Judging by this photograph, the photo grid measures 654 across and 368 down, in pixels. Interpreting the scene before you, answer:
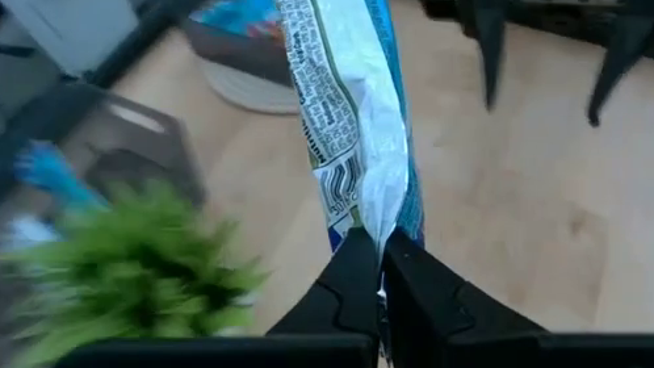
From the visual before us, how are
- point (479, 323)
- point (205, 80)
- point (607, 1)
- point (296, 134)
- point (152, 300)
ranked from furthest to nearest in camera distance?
1. point (205, 80)
2. point (296, 134)
3. point (607, 1)
4. point (152, 300)
5. point (479, 323)

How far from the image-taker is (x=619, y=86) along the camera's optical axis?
1.336 feet

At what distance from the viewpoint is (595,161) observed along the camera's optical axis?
0.37m

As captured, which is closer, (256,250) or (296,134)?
(256,250)

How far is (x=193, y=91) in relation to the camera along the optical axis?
1.445 feet

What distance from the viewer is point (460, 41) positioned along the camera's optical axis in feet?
1.48

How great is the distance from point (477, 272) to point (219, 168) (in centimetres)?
23.7

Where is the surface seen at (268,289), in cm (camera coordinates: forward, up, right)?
(33.0, -8.1, -4.5)

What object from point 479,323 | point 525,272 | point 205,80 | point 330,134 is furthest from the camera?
point 205,80

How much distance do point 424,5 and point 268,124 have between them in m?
0.18

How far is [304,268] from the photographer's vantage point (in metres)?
0.34

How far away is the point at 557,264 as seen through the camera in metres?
0.33

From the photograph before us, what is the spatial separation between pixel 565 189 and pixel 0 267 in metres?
0.47

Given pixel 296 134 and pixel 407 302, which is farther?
pixel 296 134

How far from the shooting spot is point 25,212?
14.81 inches

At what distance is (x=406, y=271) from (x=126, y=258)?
0.18 metres

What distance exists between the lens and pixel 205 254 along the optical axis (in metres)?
0.23

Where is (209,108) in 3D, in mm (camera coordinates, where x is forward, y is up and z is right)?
(428, 76, -118)

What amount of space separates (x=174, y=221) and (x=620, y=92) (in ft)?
1.38

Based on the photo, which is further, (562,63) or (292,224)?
(562,63)

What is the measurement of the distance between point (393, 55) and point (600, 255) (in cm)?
30.1

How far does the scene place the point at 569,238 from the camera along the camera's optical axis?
0.34 meters

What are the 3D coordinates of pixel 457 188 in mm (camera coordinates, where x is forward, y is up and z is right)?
(364, -4, 112)
